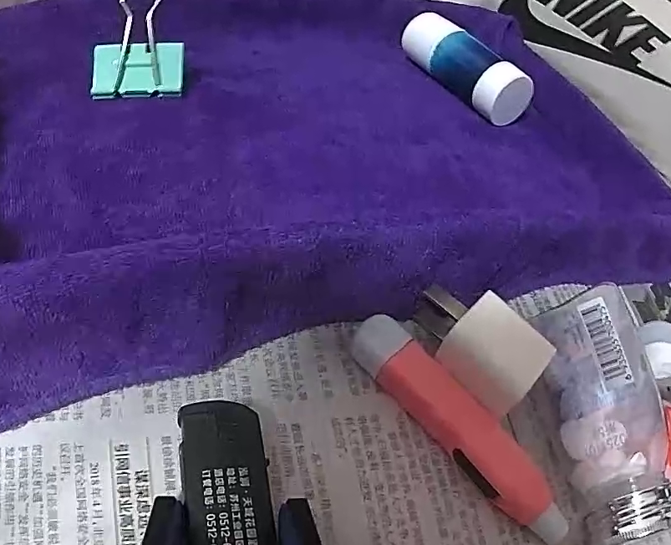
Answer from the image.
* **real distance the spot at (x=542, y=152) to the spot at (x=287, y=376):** 0.21 metres
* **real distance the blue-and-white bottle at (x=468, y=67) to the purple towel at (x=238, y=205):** 0.16 metres
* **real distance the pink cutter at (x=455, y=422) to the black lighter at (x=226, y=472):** 0.07 metres
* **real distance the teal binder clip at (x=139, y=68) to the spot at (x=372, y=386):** 0.17 metres
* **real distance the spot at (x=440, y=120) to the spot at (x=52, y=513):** 0.24 metres
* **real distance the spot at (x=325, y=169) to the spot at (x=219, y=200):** 0.05 metres
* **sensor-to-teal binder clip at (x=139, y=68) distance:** 0.21 metres
